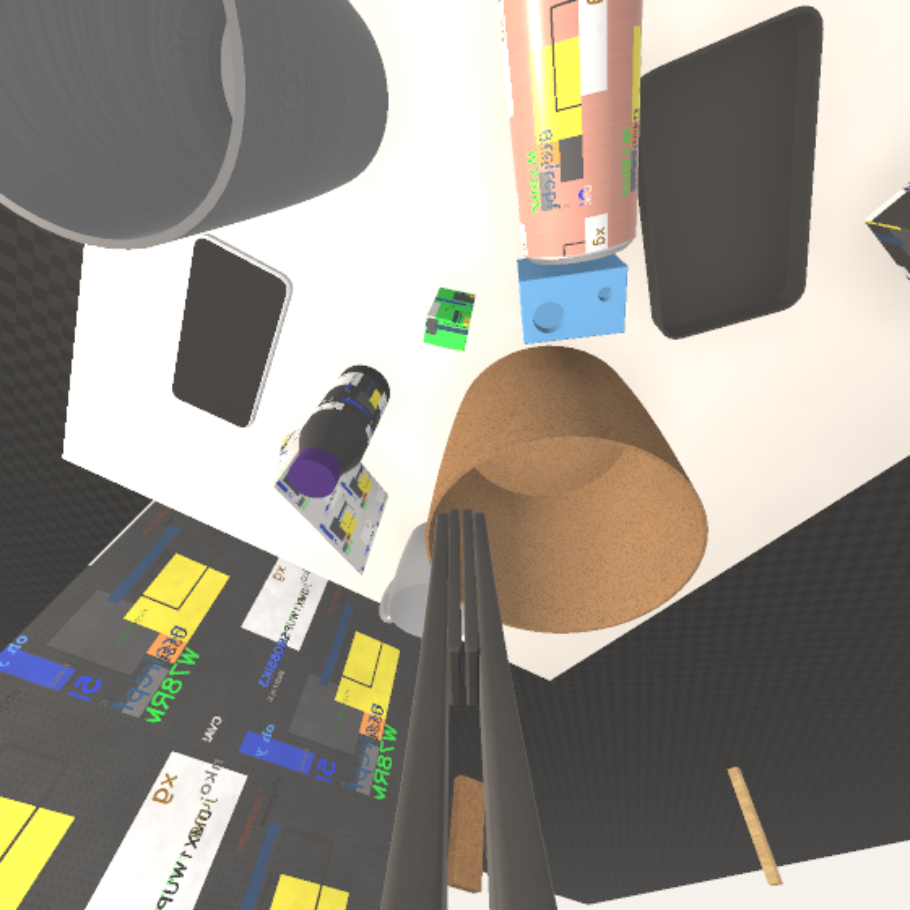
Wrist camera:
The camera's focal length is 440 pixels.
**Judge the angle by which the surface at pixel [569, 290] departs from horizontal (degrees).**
0°

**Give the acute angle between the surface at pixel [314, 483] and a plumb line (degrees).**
90°

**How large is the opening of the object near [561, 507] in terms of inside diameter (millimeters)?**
159 millimetres

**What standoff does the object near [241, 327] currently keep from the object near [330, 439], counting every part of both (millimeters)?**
55 millimetres

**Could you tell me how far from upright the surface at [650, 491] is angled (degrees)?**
3°

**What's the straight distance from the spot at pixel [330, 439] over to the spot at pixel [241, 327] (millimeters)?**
140 millimetres

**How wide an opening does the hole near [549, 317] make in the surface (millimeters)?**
19 millimetres

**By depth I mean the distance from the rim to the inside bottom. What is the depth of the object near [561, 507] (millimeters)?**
140 millimetres

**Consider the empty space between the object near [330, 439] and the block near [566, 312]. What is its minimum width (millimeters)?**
121 millimetres

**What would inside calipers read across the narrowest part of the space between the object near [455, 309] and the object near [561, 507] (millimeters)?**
34 millimetres

